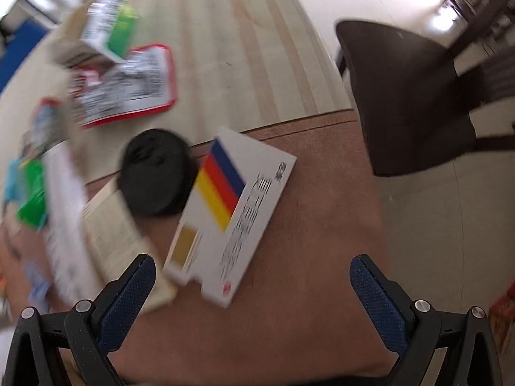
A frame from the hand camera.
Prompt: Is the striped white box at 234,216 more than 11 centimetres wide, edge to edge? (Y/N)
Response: N

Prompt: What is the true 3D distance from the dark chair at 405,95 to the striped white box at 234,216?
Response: 53.2 centimetres

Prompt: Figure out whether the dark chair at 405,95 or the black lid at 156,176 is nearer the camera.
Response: the black lid

